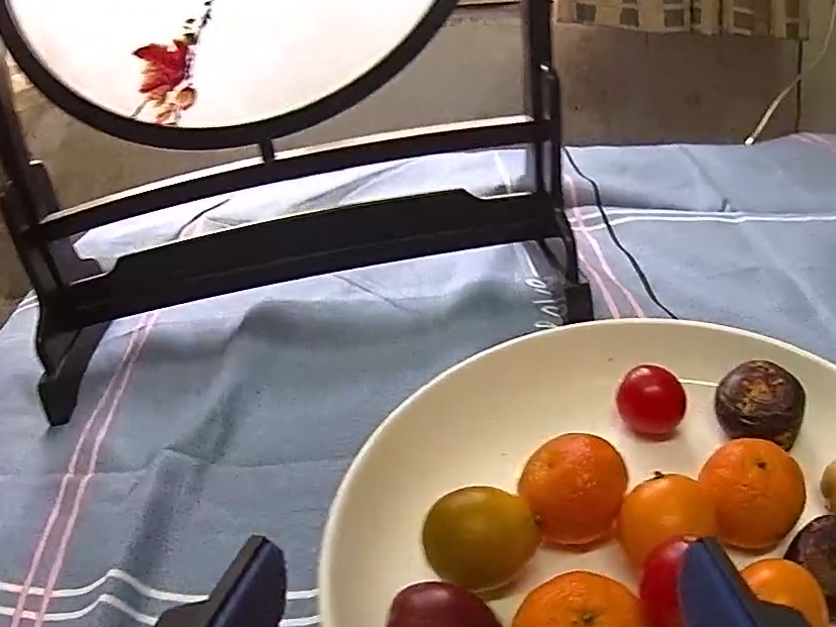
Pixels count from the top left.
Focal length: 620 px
[request] With the origin at the cherry tomato at (x=649, y=399) and x increasing to the left in the image, is the dark brown fruit at (x=834, y=549)'s x coordinate positive or negative?
[reply] negative
[request] If this photo were printed and then turned round through a full circle, which side would the dark brown fruit at (x=834, y=549) be on, right or left?
[reply] right
[request] If the photo were read like a map with north at the top, which of the dark brown fruit at (x=834, y=549) or the cherry tomato at (x=649, y=399) would be further south?
[reply] the dark brown fruit
[request] Is it true that the cherry tomato at (x=649, y=399) is anywhere but the left half of the image?
[reply] yes
[request] If the items were listed from top to bottom as they appear in the image, would the dark brown fruit at (x=834, y=549) come after the cherry tomato at (x=649, y=399)?
[reply] yes
